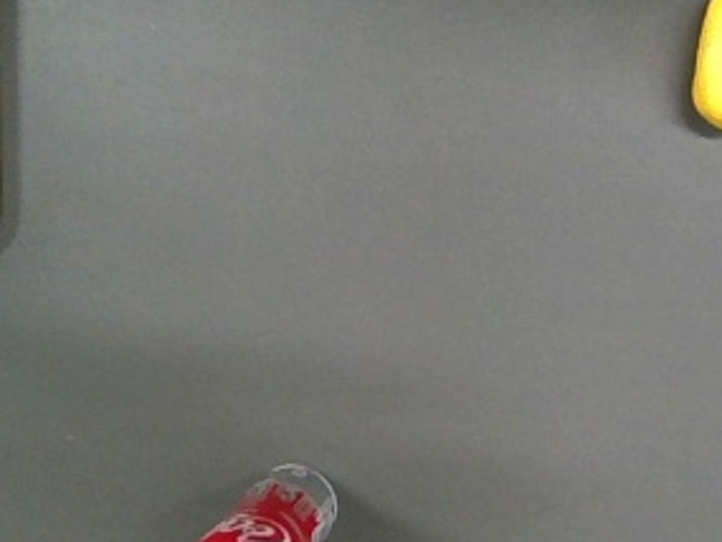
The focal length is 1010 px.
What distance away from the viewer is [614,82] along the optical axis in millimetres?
545

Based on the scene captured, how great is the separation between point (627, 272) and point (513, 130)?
0.340ft

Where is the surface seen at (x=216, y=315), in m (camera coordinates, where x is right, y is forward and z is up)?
(-0.081, 0.607, -0.026)

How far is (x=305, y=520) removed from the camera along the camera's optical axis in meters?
0.566

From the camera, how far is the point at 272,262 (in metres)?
0.597

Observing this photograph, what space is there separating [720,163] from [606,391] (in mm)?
147

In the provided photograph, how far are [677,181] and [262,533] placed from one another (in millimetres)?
298

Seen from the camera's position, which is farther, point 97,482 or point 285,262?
point 97,482

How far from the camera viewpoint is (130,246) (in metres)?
0.610

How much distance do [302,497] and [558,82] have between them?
27.3cm

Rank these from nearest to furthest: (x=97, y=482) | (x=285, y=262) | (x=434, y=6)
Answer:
(x=434, y=6)
(x=285, y=262)
(x=97, y=482)

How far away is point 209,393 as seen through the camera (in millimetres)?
616

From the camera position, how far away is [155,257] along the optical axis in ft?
1.997

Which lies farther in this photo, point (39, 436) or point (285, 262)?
point (39, 436)

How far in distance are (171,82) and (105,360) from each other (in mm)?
166

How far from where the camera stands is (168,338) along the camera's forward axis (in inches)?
24.22

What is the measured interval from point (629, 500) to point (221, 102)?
33.0cm

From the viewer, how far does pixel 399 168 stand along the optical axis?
575mm

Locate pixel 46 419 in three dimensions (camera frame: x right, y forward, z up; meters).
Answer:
(-0.179, 0.637, -0.087)

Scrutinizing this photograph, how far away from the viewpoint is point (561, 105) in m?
0.553

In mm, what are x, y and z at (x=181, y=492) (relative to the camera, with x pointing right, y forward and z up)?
(-104, 628, -131)

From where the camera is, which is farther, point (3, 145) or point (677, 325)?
point (3, 145)

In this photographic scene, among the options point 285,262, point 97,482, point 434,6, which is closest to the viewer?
point 434,6
